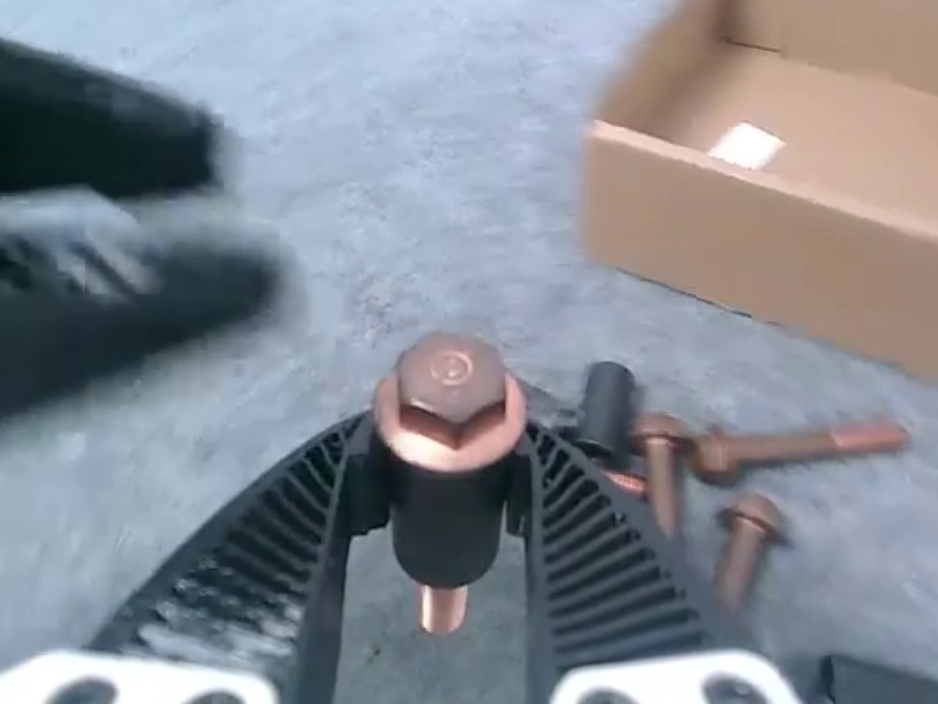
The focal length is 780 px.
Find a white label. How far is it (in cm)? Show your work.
Position in the image: (749, 146)
Edge pixels: (723, 136), (770, 159)
Size in the image = √((770 − 723)² + (159 − 136)²) = 52 px
Actual size ≈ 2.5 cm
Distance = focal length × actual size ÷ size in the image = 780 × 2.5 ÷ 52 = 37.5 cm
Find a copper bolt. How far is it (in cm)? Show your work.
Position in the image: (720, 454)
Edge pixels: (690, 457), (901, 450)
Size in the image = √((901 − 690)² + (457 − 450)²) = 211 px
Actual size ≈ 7.6 cm
Distance = focal length × actual size ÷ size in the image = 780 × 7.6 ÷ 211 = 28.1 cm
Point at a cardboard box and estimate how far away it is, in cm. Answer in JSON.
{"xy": [858, 216], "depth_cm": 25.1}
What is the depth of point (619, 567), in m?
0.09
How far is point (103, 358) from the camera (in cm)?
8.3
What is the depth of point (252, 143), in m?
0.38
